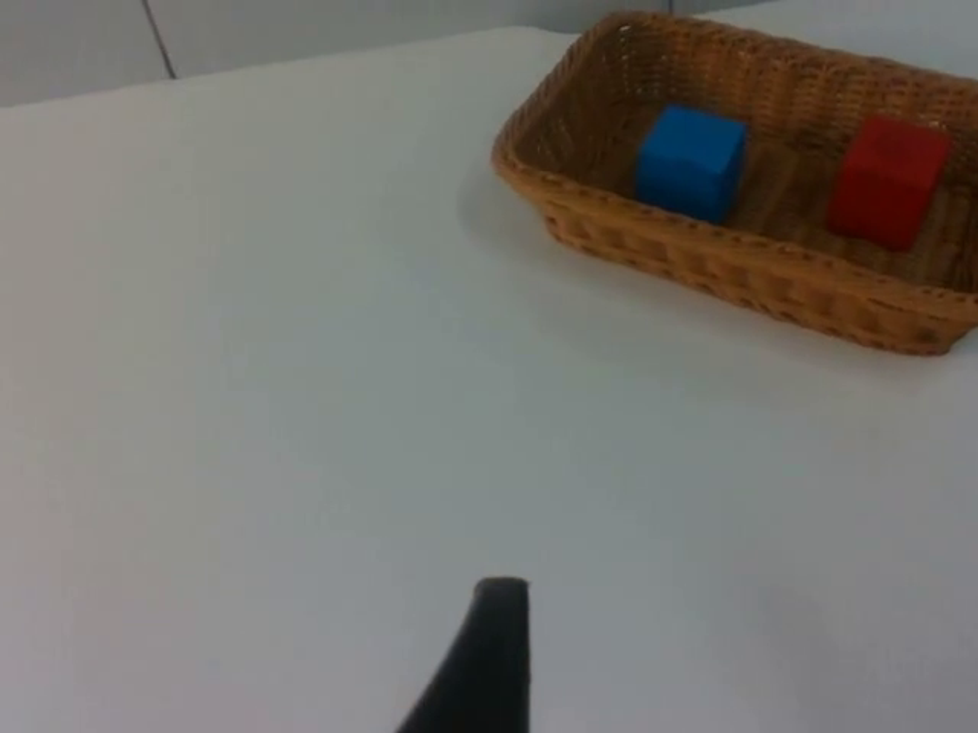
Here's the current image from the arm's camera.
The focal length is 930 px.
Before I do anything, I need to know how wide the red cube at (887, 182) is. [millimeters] Something like 48 millimetres.
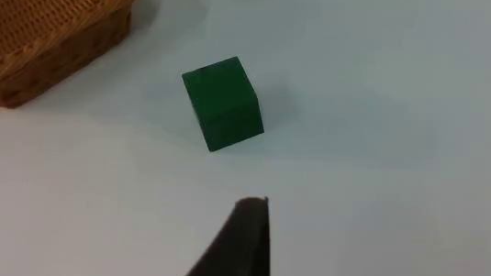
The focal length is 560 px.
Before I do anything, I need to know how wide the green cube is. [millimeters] Something like 48 millimetres.
